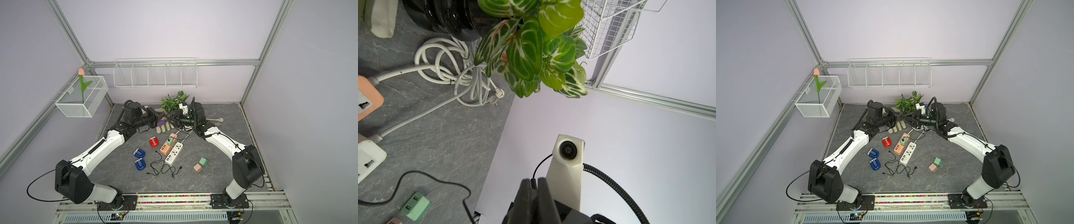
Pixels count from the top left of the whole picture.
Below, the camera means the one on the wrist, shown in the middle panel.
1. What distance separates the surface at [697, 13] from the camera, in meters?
The depth is 0.342m.
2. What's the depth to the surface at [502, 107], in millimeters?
About 655mm from the camera.
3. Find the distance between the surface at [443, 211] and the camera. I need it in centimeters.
Looks like 44.9cm.
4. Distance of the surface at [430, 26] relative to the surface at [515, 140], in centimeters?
59.9cm
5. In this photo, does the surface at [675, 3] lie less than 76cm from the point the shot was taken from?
yep
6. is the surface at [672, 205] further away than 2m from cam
nope
